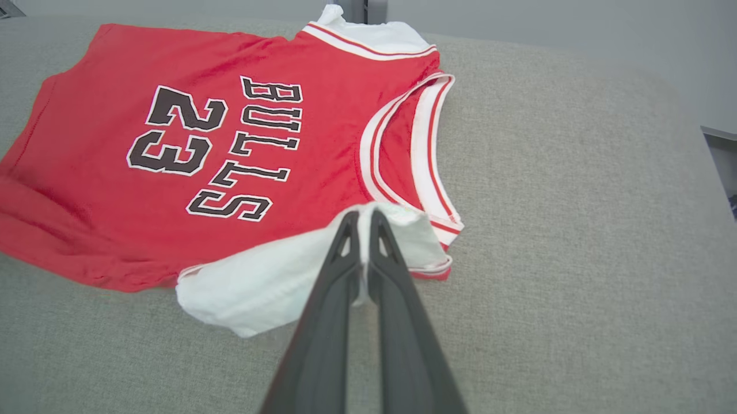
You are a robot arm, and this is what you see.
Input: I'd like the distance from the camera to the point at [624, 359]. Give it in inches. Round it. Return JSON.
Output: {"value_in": 8}
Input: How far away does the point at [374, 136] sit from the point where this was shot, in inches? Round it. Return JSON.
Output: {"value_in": 10}
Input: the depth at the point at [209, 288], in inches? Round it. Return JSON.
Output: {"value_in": 5}
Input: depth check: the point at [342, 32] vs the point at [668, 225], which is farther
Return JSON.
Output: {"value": "point at [342, 32]"}
